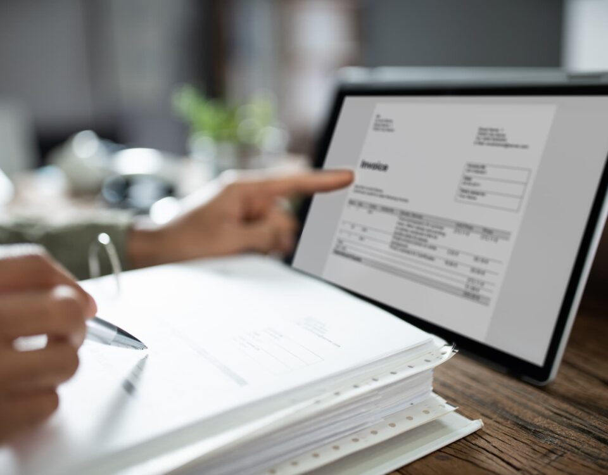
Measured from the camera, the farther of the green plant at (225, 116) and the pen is the green plant.
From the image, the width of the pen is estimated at 1.1 cm.
